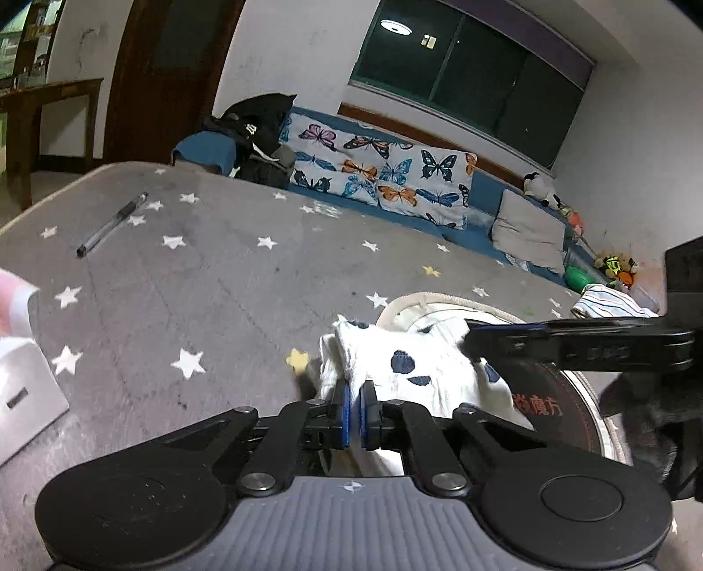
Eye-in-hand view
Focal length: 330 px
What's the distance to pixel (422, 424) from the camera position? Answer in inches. Around 3 inches.
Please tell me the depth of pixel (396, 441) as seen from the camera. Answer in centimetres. Around 10 centimetres.
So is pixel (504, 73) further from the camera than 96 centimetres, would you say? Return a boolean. True
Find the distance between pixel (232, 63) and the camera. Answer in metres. Around 1.33 metres.
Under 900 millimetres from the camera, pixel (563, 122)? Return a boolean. False
